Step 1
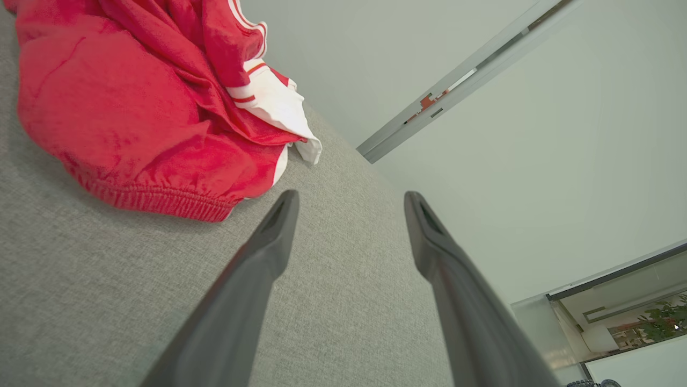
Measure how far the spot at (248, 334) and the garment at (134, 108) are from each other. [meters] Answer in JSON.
{"estimate_m": 0.150}
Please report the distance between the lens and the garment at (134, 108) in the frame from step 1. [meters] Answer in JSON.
{"estimate_m": 0.147}
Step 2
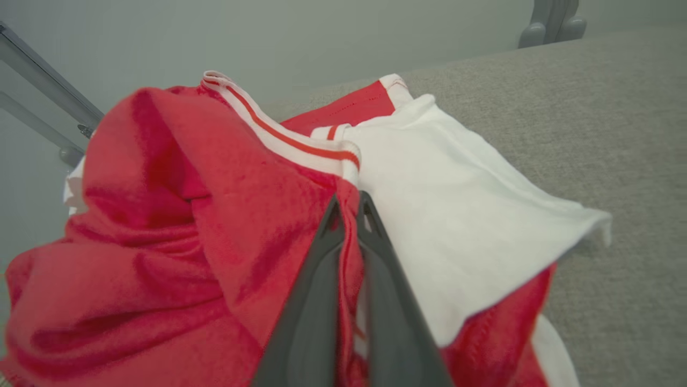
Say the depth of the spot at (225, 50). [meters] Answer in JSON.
{"estimate_m": 0.505}
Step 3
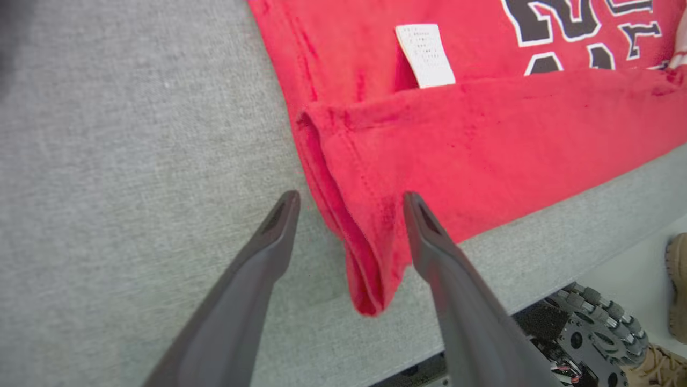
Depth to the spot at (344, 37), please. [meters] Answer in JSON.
{"estimate_m": 0.125}
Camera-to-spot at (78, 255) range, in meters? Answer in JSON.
{"estimate_m": 0.099}
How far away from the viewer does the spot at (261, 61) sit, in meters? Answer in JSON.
{"estimate_m": 0.117}
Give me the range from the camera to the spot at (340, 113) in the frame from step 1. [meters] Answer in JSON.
{"estimate_m": 0.730}
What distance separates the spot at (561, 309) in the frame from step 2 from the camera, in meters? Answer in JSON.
{"estimate_m": 0.094}
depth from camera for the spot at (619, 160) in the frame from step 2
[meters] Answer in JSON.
{"estimate_m": 0.121}
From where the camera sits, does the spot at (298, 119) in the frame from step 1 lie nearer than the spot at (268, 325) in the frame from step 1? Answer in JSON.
{"estimate": false}
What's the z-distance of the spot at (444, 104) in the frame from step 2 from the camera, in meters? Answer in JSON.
{"estimate_m": 0.182}
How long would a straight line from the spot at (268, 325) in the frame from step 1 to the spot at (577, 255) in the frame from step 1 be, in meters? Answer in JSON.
{"estimate_m": 1.222}
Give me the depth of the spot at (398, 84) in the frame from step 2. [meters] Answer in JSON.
{"estimate_m": 0.196}
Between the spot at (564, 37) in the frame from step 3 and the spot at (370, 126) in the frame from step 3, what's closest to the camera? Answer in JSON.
{"estimate": "spot at (370, 126) in the frame from step 3"}
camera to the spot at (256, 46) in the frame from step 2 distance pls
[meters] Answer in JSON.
{"estimate_m": 0.494}
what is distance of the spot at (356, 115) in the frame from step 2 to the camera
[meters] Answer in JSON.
{"estimate_m": 0.185}
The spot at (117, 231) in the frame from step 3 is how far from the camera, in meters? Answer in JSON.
{"estimate_m": 0.102}
